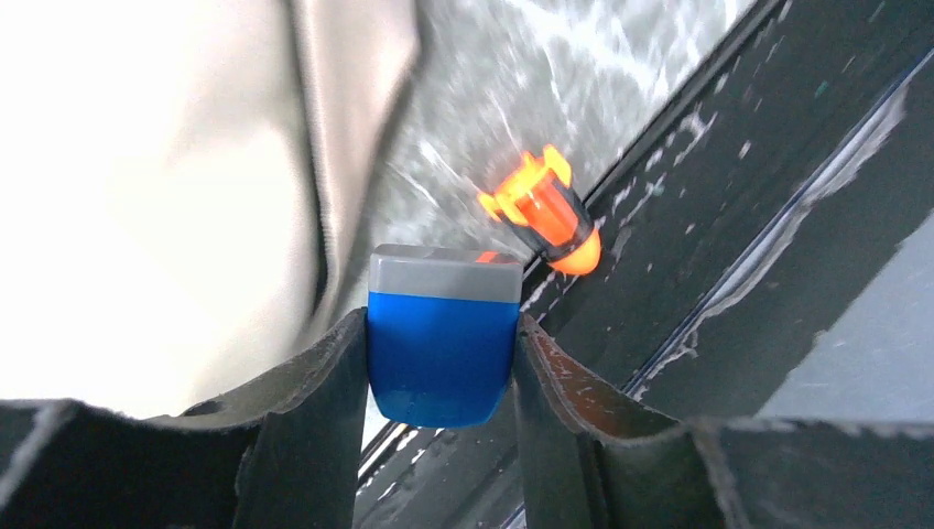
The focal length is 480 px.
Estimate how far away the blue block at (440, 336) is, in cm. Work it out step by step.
Actual span ~ 5.3 cm
Edges: (433, 426), (447, 249)
Apparent span = sqrt((447 - 433)**2 + (426 - 249)**2) = 178 px
Depth = focal length * actual span / apparent span = 480 * 5.3 / 178 = 14.3 cm
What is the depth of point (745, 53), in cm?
20.0
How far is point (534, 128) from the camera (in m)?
0.20
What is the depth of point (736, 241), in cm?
20.8
